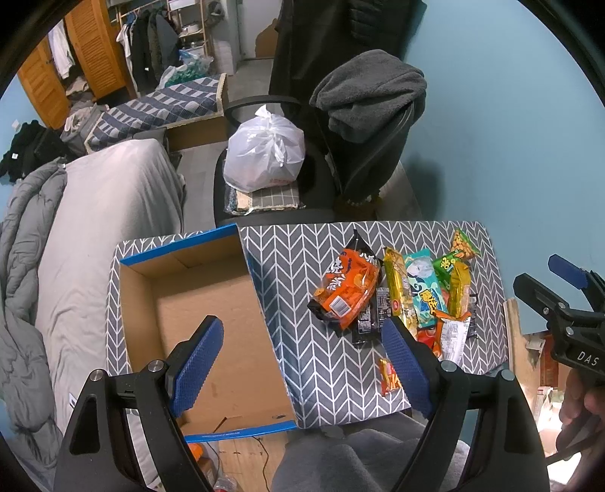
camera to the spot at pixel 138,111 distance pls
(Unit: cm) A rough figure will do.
109 cm

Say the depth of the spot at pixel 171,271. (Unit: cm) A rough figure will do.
39 cm

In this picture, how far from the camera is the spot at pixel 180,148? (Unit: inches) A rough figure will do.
54 in

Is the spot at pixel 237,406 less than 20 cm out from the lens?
No

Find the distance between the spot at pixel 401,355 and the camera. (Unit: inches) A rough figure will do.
4 in

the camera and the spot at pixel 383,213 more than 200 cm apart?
No

